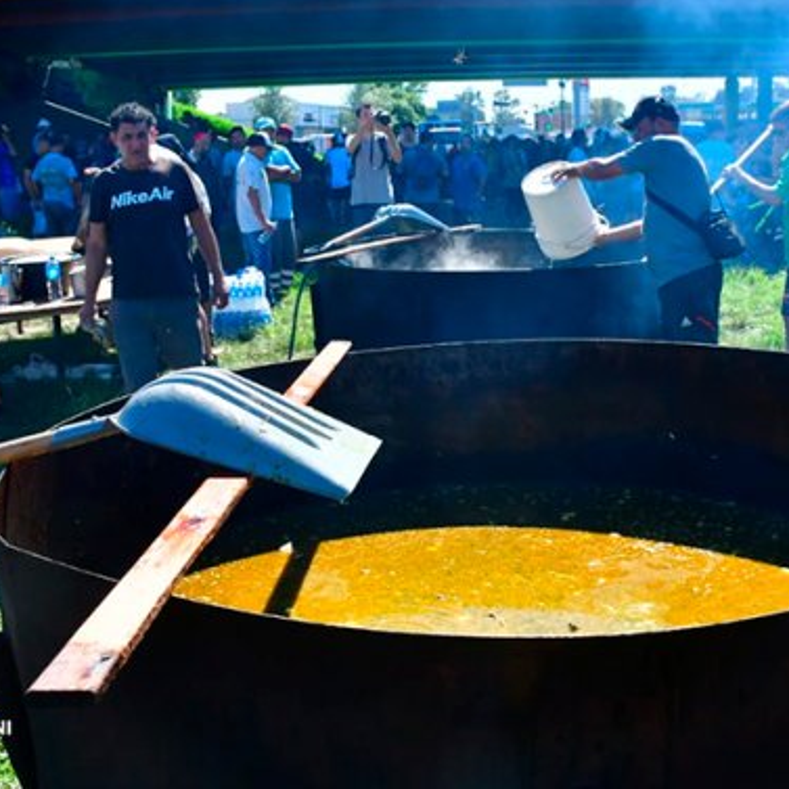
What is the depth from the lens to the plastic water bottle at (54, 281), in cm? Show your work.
Edges: (51, 256), (56, 300)
True size across the view ≈ 29.7 cm
Size in the image = sqrt((56 - 51)^2 + (300 - 256)^2) = 44 px
Focal length ≈ 1100 px
Depth = focal length * true size / size in the image = 1100 * 29.7 / 44 = 742.5 cm
